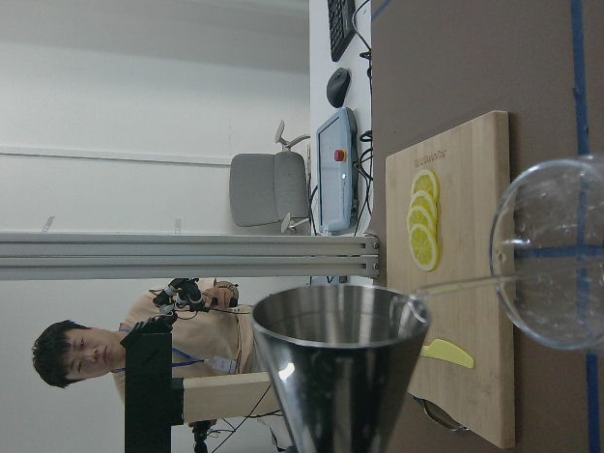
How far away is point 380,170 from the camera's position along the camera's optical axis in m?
0.72

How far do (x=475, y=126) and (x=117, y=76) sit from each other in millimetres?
2477

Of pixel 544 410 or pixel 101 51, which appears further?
pixel 101 51

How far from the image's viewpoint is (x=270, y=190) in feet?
8.25

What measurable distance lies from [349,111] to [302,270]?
1.763 feet

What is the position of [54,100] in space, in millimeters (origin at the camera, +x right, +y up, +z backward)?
(-1319, 670, -2403)

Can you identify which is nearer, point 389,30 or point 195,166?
point 389,30

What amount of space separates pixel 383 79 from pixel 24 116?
90.72 inches

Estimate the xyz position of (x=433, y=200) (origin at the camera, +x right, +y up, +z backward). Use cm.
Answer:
(15.6, 3.1, -53.3)

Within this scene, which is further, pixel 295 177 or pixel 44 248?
pixel 295 177

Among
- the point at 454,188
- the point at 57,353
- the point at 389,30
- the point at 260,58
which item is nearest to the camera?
the point at 454,188

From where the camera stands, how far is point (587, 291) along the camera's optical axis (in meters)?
0.16

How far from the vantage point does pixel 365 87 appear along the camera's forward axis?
1.04 m

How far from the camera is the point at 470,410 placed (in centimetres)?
46.9

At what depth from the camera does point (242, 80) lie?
270.1cm

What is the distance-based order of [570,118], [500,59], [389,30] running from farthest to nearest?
1. [389,30]
2. [500,59]
3. [570,118]

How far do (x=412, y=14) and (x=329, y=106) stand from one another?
0.66 m

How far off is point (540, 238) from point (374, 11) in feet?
2.25

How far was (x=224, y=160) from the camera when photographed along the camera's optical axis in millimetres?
2617

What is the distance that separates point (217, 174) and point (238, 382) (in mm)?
1562

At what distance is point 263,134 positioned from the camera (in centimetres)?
270.5

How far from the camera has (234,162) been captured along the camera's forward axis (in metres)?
2.52

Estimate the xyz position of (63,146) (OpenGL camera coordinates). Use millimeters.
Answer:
(-1266, 426, -2390)
